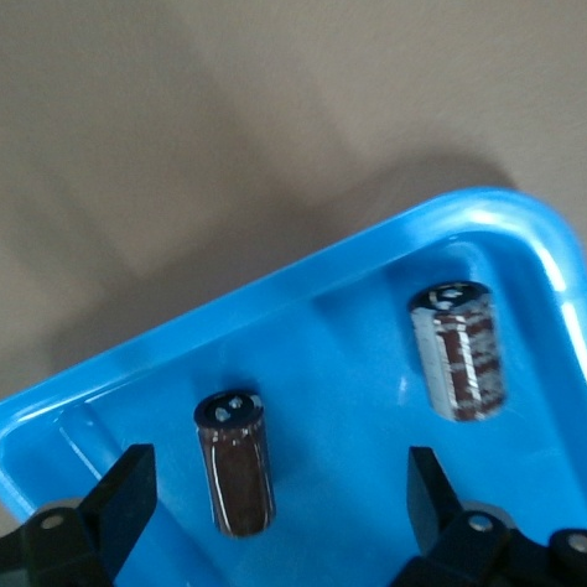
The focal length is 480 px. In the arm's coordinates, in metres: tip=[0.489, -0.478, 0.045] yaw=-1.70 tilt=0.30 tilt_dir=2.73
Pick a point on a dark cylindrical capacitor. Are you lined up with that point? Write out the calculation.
Dark cylindrical capacitor: at (230, 431)
Spot straight below the gripper: (296, 394)
Offset right in the picture: about -0.024 m
Offset up in the picture: about -0.002 m
Picture right, in the arm's axes = (cos(yaw), sin(yaw)) = (cos(-1.70), sin(-1.70)) = (-0.129, -0.992)
Picture up, in the arm's axes = (-sin(yaw), cos(yaw)) = (0.992, -0.129)
Move = offset right * picture right + offset up * picture up = -0.024 * (-0.129, -0.992) + (-0.002) * (0.992, -0.129) = (0.001, 0.024) m
Target = tip + move = (0.489, -0.478) + (0.001, 0.024) = (0.490, -0.454) m
Length of the move = sqrt(0.001^2 + 0.024^2) = 0.024 m
Lined up (within 0.02 m)? 0.024 >= 0.02, so no
